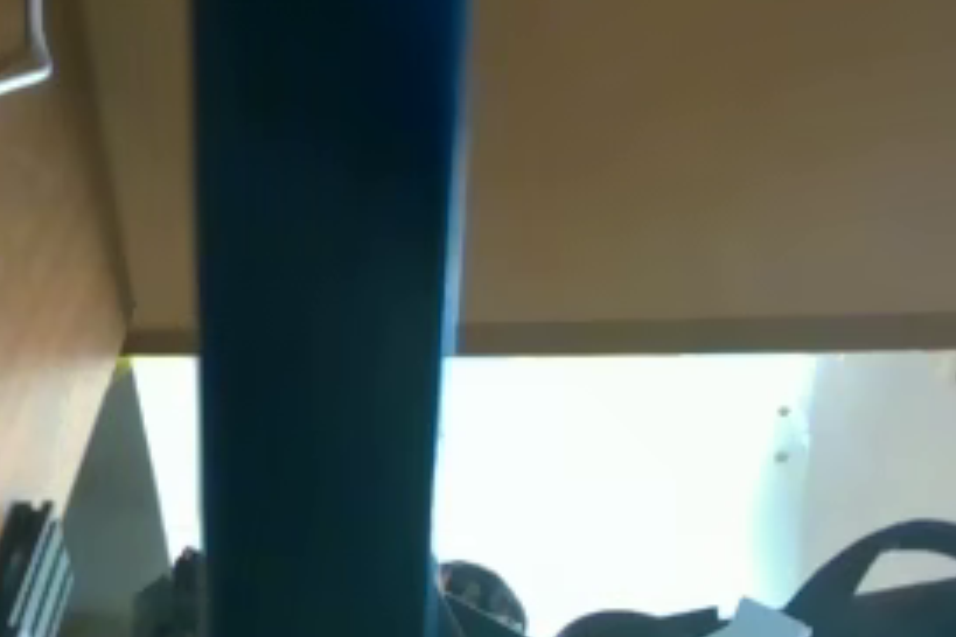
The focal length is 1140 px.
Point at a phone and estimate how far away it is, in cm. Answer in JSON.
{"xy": [330, 106], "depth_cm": 5.7}
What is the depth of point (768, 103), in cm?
85.5
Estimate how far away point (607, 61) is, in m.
0.854
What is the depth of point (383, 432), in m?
0.063
